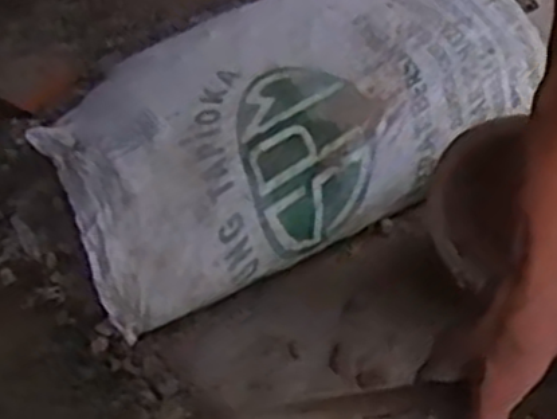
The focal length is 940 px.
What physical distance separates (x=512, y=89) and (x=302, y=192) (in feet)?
1.127

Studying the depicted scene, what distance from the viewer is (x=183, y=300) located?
1.273 m

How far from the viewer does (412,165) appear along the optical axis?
1.292 m

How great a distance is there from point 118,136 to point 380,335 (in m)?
0.468

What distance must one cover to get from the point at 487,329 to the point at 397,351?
2.270ft

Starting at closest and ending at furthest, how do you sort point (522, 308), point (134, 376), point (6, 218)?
point (522, 308), point (134, 376), point (6, 218)

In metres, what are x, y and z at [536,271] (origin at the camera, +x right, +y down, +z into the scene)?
(0.134, 0.033, 0.482)

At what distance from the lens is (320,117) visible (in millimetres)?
1308

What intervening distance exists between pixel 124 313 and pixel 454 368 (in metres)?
0.800

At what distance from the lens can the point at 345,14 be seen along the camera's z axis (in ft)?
4.735

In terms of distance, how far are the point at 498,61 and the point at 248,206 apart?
16.61 inches

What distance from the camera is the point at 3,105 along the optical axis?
1.762 metres

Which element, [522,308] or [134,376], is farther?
[134,376]

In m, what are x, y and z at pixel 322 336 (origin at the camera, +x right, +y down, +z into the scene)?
(0.058, 0.164, 1.235)

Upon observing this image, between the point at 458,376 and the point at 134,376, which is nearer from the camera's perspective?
the point at 458,376

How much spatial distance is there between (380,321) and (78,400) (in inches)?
15.79

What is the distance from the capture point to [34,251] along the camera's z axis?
1402mm

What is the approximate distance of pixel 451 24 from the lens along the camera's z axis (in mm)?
1380

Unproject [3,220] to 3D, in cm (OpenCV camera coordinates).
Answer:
(-41.2, 1.6, 149.1)

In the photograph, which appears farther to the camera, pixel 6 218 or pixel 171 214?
pixel 6 218

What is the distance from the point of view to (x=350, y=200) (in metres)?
1.270

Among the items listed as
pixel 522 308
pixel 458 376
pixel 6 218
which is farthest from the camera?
pixel 6 218

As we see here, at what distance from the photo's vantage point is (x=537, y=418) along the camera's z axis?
531 mm
